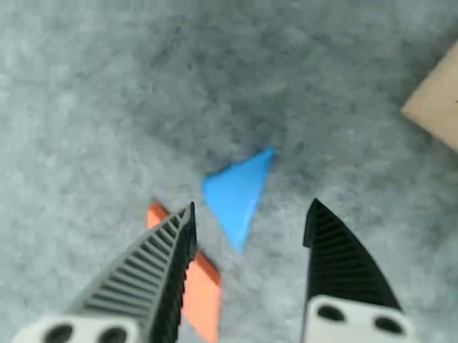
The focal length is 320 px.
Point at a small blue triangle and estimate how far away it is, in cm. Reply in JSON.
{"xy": [232, 191], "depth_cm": 15.5}
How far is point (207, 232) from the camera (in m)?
0.168
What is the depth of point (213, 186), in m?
0.158
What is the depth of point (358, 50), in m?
0.127
